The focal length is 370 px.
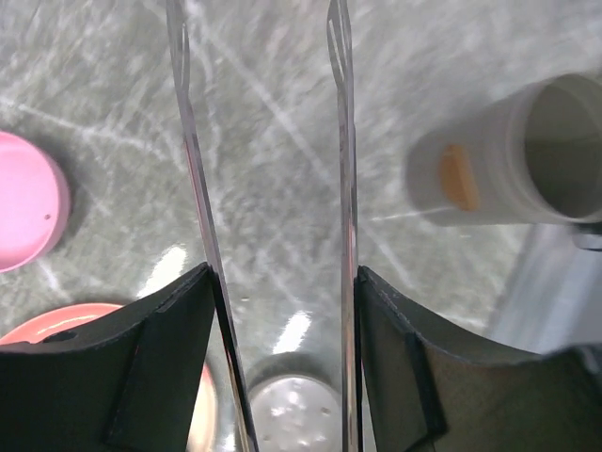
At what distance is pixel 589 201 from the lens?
27.5 cm

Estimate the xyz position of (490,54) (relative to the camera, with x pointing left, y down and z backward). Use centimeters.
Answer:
(-21.6, -19.7, -41.3)

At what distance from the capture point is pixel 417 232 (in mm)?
393

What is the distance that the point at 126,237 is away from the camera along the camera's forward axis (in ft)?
1.104

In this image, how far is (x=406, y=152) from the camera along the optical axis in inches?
15.39

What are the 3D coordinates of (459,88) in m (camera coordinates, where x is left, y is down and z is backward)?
(-0.177, -0.154, -0.405)

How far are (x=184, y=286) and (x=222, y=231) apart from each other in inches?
9.52

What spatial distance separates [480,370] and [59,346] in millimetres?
70

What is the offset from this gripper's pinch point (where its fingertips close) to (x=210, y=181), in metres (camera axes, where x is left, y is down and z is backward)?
(0.079, -0.063, -0.202)

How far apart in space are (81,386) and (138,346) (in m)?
0.020

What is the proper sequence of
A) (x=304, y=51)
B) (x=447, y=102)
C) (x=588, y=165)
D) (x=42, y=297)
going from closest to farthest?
1. (x=588, y=165)
2. (x=42, y=297)
3. (x=304, y=51)
4. (x=447, y=102)

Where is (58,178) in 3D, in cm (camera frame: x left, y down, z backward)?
(19.3, -4.0, -29.2)

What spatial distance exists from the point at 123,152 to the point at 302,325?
236mm

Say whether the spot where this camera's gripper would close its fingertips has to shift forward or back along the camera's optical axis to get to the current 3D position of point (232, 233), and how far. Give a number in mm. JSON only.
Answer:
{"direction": "forward", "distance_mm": 206}

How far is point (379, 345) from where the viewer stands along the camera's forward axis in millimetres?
104

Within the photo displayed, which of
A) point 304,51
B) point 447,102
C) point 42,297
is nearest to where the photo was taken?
point 42,297

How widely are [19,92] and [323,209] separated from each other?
29.3cm

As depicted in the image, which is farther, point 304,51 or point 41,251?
point 304,51

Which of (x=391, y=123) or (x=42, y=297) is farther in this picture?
(x=391, y=123)

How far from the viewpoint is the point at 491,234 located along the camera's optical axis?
411 mm

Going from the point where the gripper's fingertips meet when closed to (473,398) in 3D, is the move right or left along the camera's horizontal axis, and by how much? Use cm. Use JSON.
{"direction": "right", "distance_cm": 3.0}

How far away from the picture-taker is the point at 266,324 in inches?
14.21

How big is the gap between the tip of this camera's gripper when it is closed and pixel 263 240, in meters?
0.214

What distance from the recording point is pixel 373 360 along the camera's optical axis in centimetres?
11.1

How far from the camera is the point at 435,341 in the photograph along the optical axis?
76 mm

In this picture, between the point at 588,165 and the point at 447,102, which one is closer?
the point at 588,165

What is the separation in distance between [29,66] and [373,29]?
1.083 ft
